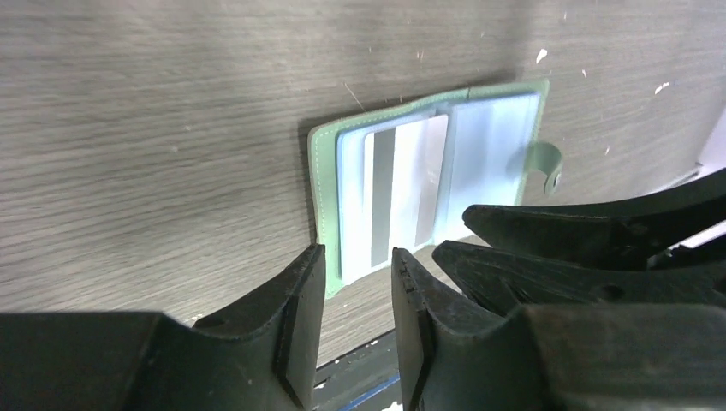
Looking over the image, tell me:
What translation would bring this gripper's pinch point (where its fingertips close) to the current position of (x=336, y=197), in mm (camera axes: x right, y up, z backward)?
(-10, 23, -34)

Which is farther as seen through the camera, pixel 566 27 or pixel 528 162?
pixel 528 162

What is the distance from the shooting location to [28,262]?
0.414ft

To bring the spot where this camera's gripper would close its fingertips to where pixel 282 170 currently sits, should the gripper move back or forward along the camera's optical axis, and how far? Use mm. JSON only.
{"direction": "forward", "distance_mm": 18}

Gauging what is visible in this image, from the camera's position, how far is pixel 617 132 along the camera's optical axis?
0.359 metres

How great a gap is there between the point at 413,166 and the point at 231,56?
0.106 metres

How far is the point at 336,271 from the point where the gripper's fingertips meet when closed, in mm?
62

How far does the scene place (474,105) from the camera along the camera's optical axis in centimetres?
21.1

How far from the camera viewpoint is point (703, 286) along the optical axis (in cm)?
11.9

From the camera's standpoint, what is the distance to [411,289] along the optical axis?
9.4 cm

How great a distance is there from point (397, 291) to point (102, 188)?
10.9 cm

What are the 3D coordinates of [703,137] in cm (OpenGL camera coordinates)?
(50.5, 10.5, -54.3)

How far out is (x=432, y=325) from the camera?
0.219 ft

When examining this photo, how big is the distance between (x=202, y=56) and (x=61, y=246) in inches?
3.29

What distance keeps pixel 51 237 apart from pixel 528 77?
26.2cm

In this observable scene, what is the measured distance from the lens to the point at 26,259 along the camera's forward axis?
0.125 m

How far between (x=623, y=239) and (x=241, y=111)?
182 mm

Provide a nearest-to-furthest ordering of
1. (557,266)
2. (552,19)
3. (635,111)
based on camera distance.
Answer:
(557,266)
(552,19)
(635,111)

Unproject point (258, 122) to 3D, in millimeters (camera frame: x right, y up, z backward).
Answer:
(-43, 35, -151)

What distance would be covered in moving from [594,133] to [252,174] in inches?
12.35

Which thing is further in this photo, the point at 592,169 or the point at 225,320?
the point at 592,169

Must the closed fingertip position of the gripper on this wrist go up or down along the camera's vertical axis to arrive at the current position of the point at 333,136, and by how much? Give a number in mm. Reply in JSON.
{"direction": "up", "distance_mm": 50}

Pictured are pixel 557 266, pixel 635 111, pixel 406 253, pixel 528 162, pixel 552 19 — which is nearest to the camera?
pixel 406 253

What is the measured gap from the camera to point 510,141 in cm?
24.6

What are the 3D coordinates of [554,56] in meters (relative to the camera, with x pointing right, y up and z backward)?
(0.129, 0.102, -0.246)

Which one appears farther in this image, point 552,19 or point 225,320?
point 552,19

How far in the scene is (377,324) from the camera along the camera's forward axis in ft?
0.881
